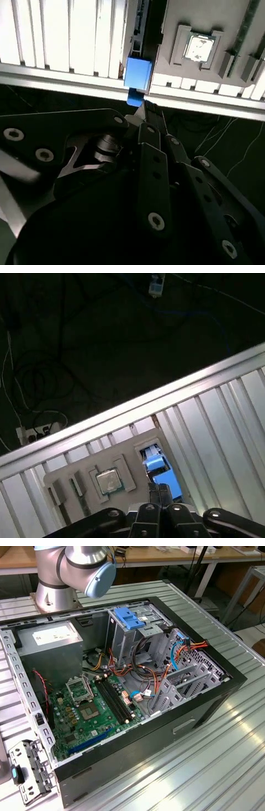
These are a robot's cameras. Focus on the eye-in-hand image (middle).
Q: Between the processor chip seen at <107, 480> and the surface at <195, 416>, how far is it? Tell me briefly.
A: Best guess: 17.7 cm.
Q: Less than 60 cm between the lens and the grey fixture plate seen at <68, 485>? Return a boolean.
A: True
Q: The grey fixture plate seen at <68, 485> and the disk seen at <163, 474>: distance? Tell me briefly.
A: I'd say 21.2 cm.
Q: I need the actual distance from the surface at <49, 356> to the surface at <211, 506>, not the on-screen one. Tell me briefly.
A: It's about 115.6 cm.
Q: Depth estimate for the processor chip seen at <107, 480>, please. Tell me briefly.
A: Looks like 34.4 cm.
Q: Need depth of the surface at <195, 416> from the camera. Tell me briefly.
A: It's about 36.3 cm away.
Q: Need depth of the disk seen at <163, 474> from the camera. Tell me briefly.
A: 20.6 cm.
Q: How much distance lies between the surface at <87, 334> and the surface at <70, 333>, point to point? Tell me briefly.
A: Looks like 9.6 cm.
